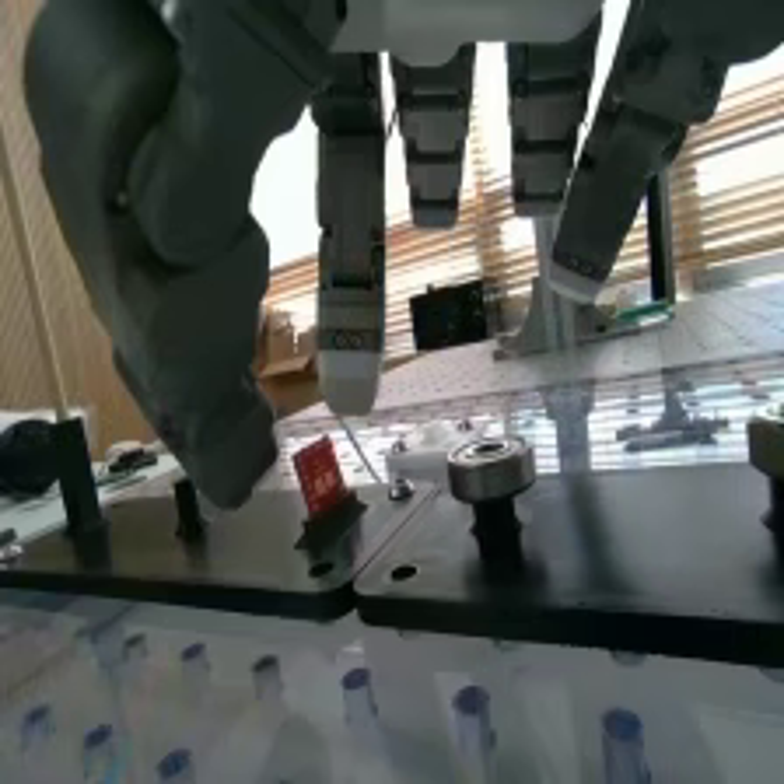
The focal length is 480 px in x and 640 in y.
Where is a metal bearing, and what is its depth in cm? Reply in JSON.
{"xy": [484, 470], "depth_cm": 12.2}
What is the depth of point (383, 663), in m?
0.103
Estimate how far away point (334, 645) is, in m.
0.112
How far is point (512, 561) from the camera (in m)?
0.113
